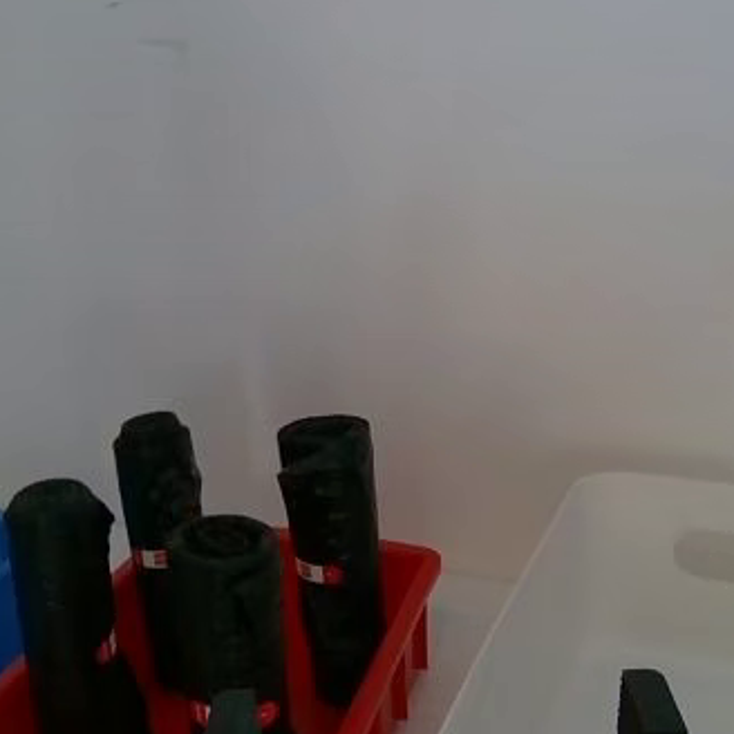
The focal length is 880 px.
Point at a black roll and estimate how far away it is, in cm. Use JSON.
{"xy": [325, 453], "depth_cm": 43.1}
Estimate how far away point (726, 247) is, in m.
0.51
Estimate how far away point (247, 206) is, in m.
0.58
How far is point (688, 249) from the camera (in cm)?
51.1
